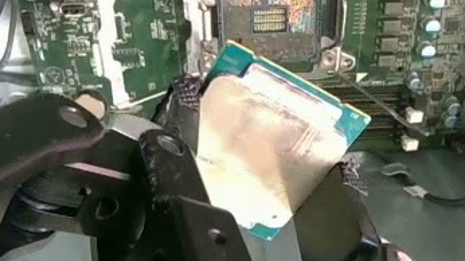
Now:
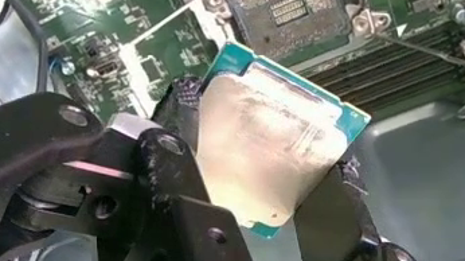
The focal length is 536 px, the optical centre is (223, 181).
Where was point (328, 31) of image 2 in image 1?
[298, 54]
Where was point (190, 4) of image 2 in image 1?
out of view
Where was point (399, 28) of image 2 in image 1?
[359, 75]
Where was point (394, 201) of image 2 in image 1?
hidden
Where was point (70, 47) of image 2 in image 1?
out of view
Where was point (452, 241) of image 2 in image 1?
out of view
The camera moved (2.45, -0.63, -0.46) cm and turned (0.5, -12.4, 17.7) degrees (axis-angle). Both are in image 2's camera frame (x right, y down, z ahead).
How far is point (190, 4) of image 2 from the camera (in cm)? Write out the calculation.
Same point in image 1: out of view, so can't triangulate
Depth ≈ 29.6 cm
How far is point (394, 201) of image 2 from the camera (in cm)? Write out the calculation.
Same point in image 1: hidden, so can't triangulate
Depth ≈ 28.5 cm
